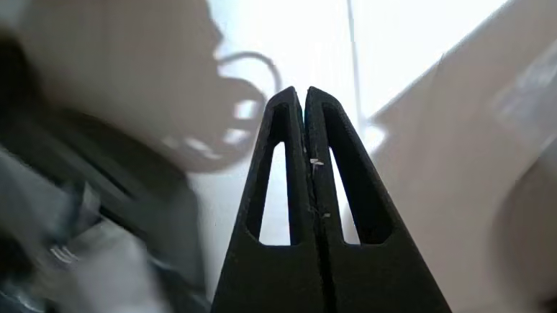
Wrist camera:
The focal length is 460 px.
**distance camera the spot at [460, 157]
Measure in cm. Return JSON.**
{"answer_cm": 61.5}

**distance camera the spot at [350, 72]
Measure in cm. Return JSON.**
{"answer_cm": 56.4}

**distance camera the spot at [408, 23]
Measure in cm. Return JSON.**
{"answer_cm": 53.1}

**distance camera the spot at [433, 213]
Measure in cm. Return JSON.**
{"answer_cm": 65.4}

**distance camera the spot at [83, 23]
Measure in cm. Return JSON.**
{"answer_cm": 53.6}

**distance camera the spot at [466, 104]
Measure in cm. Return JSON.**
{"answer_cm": 57.8}

